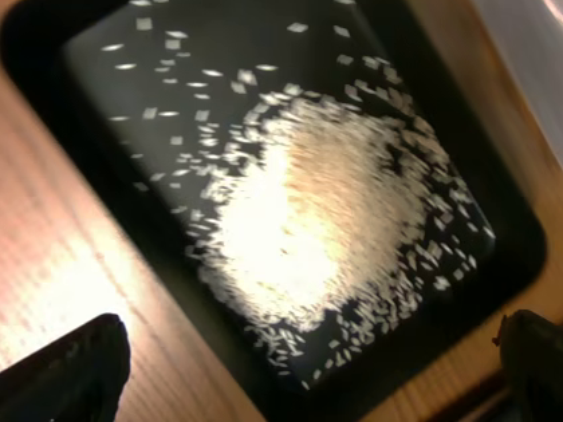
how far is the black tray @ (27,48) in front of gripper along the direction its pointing approx. 15.2 centimetres
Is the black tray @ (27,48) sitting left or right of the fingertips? left
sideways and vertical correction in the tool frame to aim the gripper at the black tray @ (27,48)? left: 14.1 centimetres and up: 3.7 centimetres
